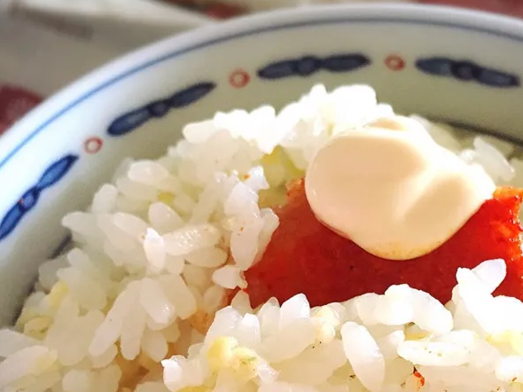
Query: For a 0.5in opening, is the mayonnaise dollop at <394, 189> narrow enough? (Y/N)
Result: N
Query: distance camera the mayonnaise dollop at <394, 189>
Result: Maybe 18.8cm.
